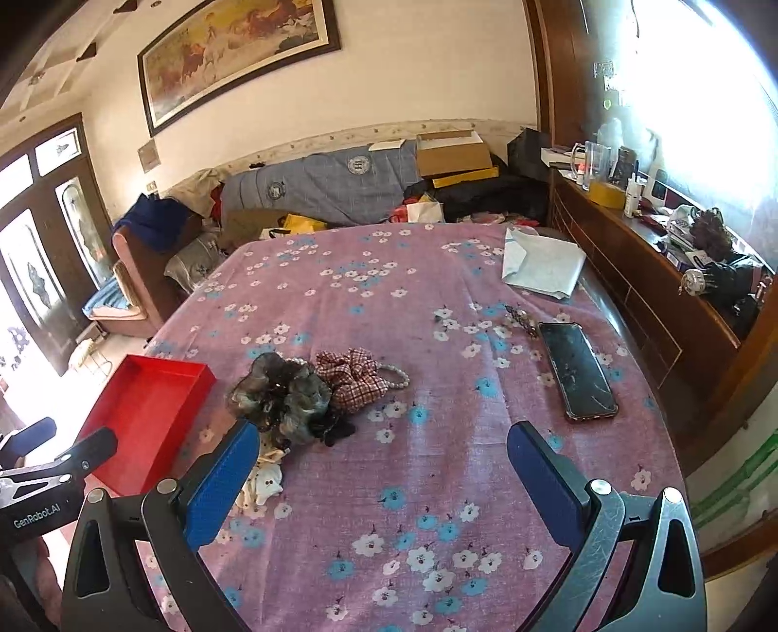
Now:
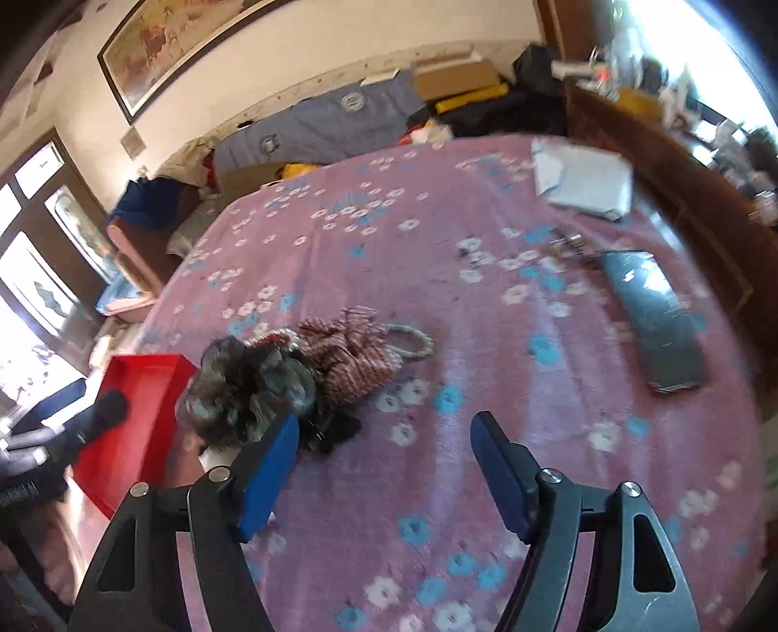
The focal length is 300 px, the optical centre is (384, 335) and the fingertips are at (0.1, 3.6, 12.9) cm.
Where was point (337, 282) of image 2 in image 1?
[340, 331]
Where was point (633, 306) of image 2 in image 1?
[558, 362]
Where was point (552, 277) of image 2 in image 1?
[500, 340]
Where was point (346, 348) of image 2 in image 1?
[350, 374]
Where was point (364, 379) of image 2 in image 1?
[362, 396]
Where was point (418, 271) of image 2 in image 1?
[403, 329]
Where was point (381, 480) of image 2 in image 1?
[369, 466]
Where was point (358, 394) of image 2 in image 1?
[357, 406]
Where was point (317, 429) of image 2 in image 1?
[324, 428]
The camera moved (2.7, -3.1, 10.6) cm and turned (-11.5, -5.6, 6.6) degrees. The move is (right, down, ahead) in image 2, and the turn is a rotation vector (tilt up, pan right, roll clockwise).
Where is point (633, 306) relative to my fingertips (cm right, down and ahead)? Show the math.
In image 1: (558, 362)
Lens distortion: too large to triangulate
Depth by eye ≈ 19.9 cm
Right of the camera ≈ 22.5 cm
Down from the camera ≈ -2.6 cm
From the fingertips = (right, down, depth) - fingertips = (22.5, -2.6, 19.9) - (0.1, 3.6, 12.9) = (22.4, -6.2, 7.0) cm
Would closing now pinch that exact spot? no
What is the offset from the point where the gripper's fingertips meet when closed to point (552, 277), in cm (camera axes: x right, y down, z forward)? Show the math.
In image 1: (500, 340)
Lens distortion: too large to triangulate
Depth by eye ≈ 25.1 cm
Right of the camera ≈ 16.2 cm
Down from the camera ≈ -5.6 cm
From the fingertips = (right, down, depth) - fingertips = (16.2, -5.6, 25.1) - (0.1, 3.6, 12.9) = (16.1, -9.2, 12.2) cm
Would closing now pinch that exact spot? no
